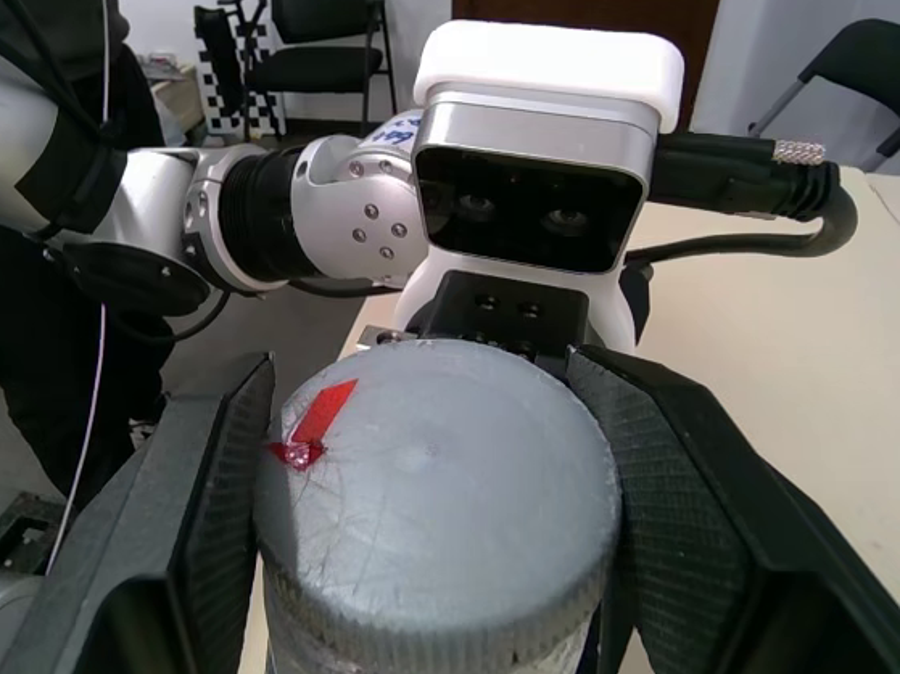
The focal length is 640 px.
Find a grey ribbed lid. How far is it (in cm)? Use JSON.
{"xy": [440, 550], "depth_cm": 6.9}
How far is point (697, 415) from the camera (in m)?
0.071
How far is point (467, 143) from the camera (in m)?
0.114
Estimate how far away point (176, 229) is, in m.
0.282
